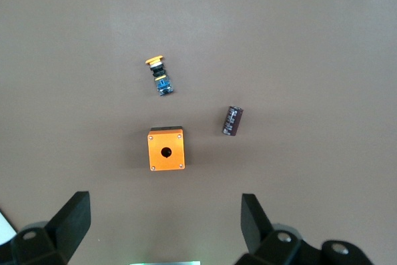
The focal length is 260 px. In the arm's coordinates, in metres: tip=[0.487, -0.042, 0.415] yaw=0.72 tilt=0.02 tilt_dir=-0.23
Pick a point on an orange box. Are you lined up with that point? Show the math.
Orange box: pixel (167, 150)
Where the gripper would land: (176, 108)
Offset right in the picture: about -0.021 m
Offset up in the picture: about -0.083 m
Picture right, in the arm's axes = (cos(yaw), sin(yaw)) = (cos(0.72), sin(0.72)) = (0.752, 0.659)
Picture up, in the arm's axes = (-sin(yaw), cos(yaw)) = (-0.659, 0.752)
Move = offset right * picture right + offset up * picture up = -0.021 * (0.752, 0.659) + (-0.083) * (-0.659, 0.752) = (0.039, -0.076) m
New position = tip + move = (0.487, -0.042) + (0.039, -0.076) = (0.526, -0.118) m
Length of the move = sqrt(0.039^2 + (-0.076)^2) = 0.085 m
Lined up (within 0.02 m)? 0.085 >= 0.02, so no
